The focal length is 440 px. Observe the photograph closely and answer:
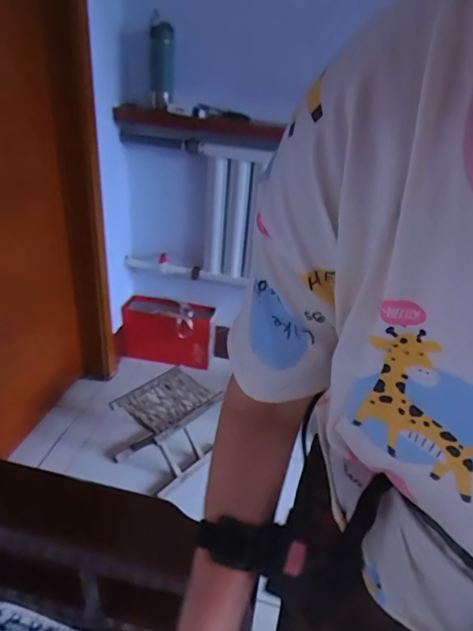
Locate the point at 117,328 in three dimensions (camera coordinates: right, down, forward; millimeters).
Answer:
(-506, 56, 1878)

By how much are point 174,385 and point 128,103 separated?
0.951 meters

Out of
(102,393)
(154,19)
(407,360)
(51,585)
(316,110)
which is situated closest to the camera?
(316,110)

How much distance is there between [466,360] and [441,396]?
30mm

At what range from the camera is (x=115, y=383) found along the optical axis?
1798mm

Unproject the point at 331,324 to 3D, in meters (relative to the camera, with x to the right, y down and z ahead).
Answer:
(0.061, 0.006, 0.282)

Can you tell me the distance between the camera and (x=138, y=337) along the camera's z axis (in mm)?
1906

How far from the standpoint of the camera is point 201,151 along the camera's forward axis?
1.567m

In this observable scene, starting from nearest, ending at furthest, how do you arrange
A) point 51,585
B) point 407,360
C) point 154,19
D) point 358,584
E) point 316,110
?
point 316,110 → point 407,360 → point 358,584 → point 51,585 → point 154,19

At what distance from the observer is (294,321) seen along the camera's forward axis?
0.951 ft

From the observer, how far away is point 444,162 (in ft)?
0.617

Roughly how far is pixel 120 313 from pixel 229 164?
763 millimetres

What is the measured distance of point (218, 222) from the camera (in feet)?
5.415

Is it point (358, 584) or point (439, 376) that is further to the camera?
point (358, 584)

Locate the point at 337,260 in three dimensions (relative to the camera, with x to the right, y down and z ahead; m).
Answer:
(0.055, -0.030, 0.239)

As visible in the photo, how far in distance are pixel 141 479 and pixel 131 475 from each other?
0.116 feet

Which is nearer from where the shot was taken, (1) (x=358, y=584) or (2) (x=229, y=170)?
(1) (x=358, y=584)

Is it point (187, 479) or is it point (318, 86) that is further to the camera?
point (187, 479)

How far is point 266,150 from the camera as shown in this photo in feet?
5.203

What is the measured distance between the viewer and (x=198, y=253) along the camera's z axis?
5.719ft

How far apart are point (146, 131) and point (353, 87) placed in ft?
4.959

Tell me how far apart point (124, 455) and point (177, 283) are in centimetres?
71.8

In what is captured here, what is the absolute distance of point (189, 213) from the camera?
1.659 meters
